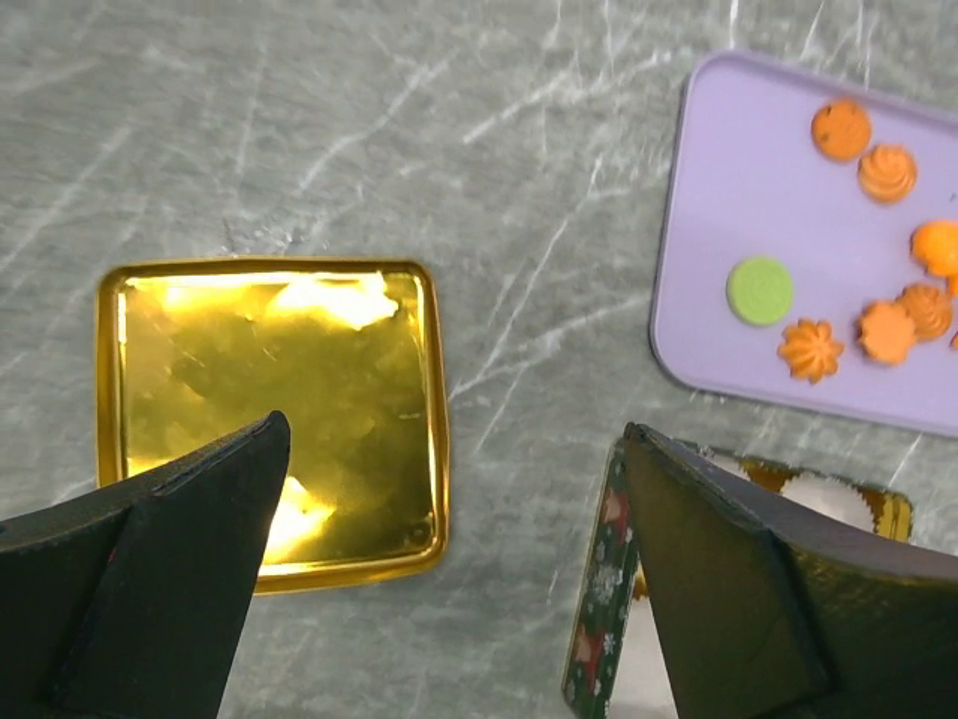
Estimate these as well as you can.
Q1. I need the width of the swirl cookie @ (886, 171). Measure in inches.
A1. Approx. 1.5 in

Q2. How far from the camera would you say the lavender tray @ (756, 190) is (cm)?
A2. Approx. 38.6 cm

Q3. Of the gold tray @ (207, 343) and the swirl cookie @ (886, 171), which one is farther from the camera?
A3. The swirl cookie

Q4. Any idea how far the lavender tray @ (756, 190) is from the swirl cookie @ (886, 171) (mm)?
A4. Approx. 96 mm

